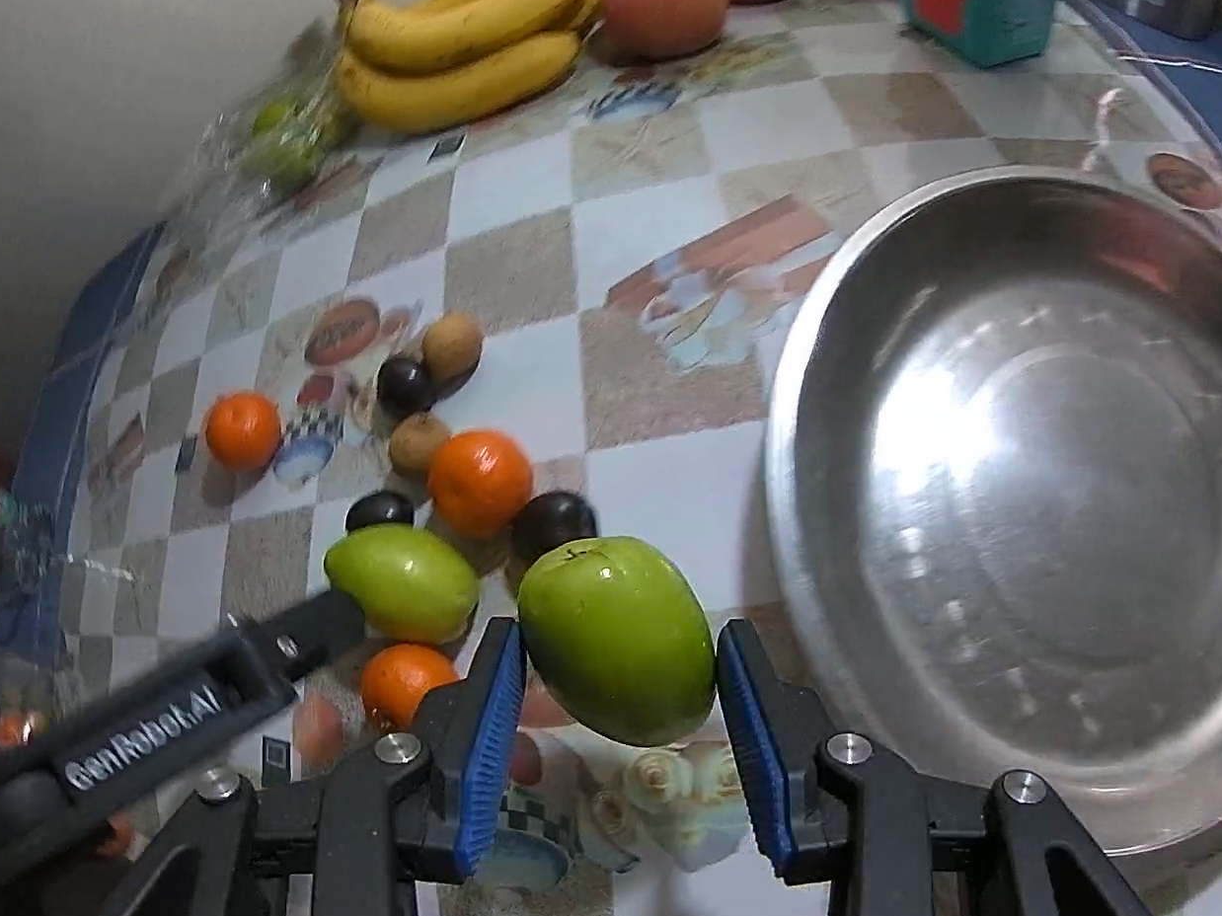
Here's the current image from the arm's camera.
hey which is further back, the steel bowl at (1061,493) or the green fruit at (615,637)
The steel bowl.
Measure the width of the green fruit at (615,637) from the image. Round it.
4 cm.
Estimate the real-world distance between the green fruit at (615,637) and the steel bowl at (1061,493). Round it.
16 cm.
